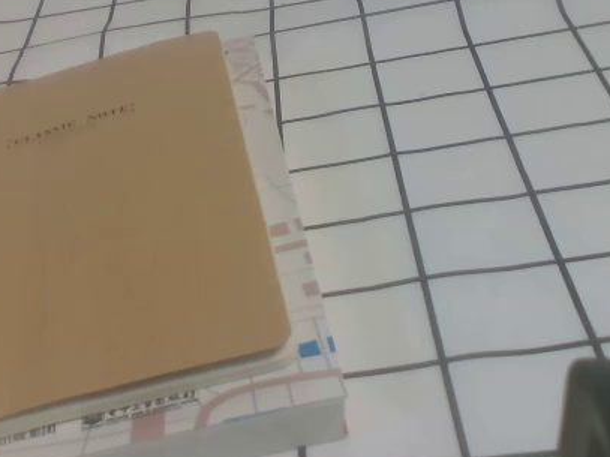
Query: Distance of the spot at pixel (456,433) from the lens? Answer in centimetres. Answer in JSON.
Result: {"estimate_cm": 26.7}
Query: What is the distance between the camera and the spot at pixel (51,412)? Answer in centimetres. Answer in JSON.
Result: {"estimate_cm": 27.1}
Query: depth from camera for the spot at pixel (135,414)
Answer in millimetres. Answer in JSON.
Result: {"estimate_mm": 268}
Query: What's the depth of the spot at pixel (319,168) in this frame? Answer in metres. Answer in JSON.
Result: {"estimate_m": 0.379}
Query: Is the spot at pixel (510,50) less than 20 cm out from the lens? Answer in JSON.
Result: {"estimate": false}
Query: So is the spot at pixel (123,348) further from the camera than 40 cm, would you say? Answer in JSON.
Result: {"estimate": false}
